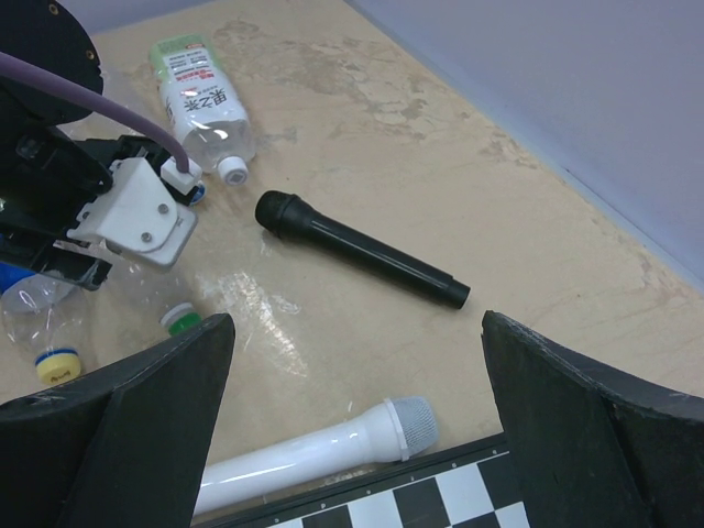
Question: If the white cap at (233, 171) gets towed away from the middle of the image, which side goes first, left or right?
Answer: left

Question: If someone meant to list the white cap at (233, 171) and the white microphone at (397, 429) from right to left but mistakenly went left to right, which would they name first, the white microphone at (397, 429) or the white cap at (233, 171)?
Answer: the white cap

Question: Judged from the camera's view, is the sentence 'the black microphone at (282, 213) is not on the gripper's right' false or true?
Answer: true

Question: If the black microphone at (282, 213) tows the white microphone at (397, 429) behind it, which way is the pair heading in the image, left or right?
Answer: left

